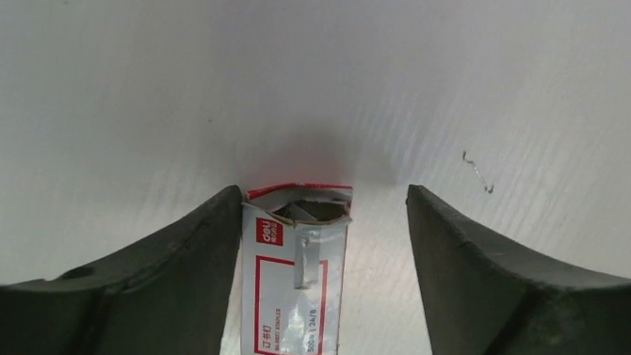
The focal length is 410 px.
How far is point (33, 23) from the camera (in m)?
0.130
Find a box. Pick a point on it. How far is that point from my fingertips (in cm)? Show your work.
Where the fingertips would meet: pixel (324, 195), depth ≈ 14.9 cm
Box: pixel (298, 219), depth ≈ 14.6 cm
Ahead = object depth − fingertip depth = 14.6 − 14.9 = -0.3 cm
Right of the fingertips ≈ -0.9 cm
Down from the fingertips ≈ 0.8 cm
Straight-line distance = √(ahead² + right² + down²) = √((-0.3)² + (-0.9)² + 0.8²) = 1.2 cm
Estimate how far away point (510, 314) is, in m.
0.066
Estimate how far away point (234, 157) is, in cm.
14.9
